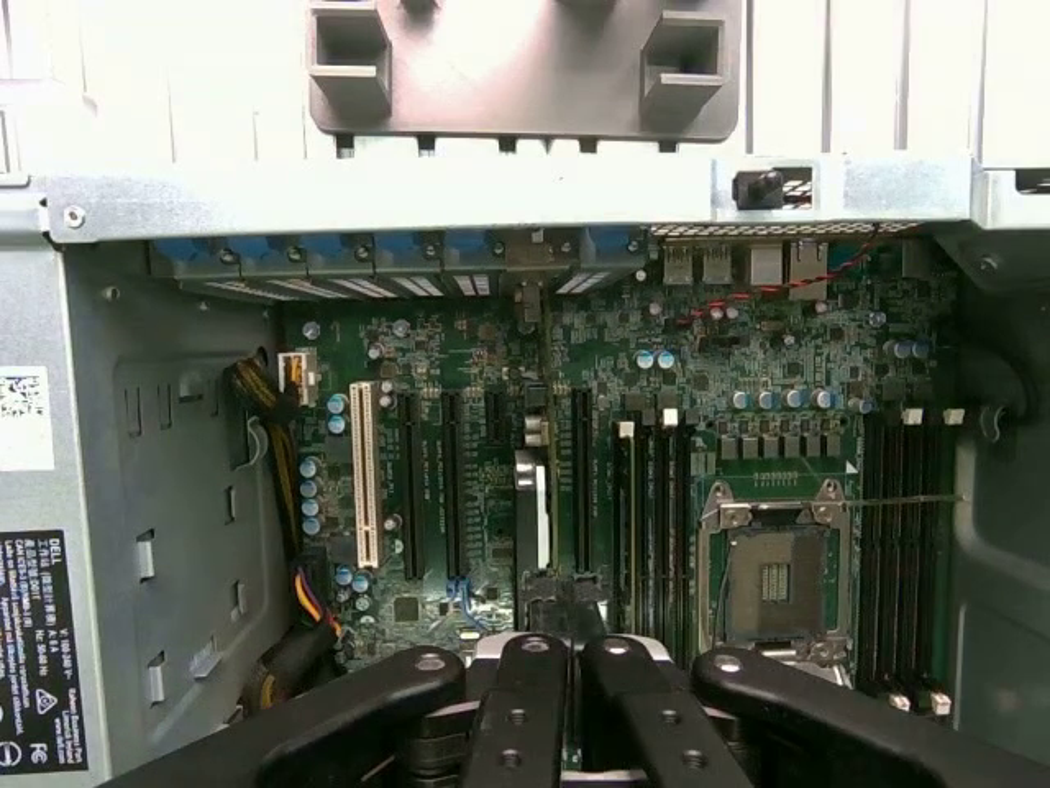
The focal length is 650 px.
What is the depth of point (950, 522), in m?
0.321
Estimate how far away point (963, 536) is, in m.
0.318
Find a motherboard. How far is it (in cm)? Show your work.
Position in the image: (635, 455)
Endpoints: (299, 465), (949, 465)
Size in the image = 949 − 299 = 650 px
Real size ≈ 31.6 cm
Depth = focal length × real size / size in the image = 650 × 31.6 / 650 = 31.6 cm
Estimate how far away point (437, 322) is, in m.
0.304
